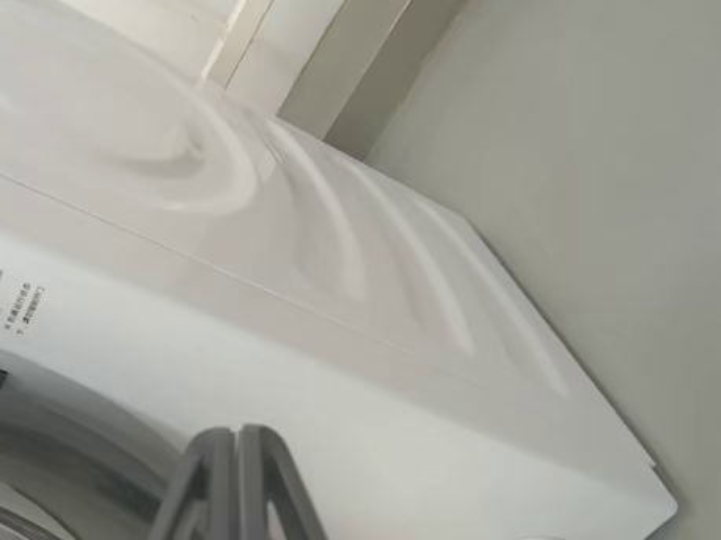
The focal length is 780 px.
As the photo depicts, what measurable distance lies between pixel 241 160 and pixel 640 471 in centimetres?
34.0

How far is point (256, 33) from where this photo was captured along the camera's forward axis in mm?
1108

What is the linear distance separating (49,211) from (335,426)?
190 millimetres

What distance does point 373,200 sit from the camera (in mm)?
685

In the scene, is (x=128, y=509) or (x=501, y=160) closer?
(x=128, y=509)

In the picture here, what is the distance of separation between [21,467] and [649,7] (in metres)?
0.725

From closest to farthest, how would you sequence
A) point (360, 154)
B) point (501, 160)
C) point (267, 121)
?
point (267, 121)
point (501, 160)
point (360, 154)

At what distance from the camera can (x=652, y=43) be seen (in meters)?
0.785

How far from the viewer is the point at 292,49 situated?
1.209m

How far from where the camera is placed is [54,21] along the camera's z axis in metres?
0.611

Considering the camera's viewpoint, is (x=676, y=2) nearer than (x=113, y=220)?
No

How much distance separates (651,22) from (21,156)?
24.76 inches

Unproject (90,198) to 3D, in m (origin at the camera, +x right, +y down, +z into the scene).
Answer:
(-0.142, -0.038, 0.387)

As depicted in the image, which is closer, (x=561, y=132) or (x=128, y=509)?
(x=128, y=509)

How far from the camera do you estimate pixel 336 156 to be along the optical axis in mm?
746

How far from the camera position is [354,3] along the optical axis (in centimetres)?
117.3

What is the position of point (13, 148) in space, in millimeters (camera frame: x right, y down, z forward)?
(-183, -65, 384)

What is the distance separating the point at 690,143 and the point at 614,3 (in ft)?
0.715

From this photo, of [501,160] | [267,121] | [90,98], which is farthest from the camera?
[501,160]

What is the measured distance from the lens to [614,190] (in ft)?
2.462

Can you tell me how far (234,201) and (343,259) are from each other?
0.272 ft

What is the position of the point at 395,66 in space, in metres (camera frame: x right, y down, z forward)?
(0.040, -0.275, 1.092)

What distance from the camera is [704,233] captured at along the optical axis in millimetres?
653
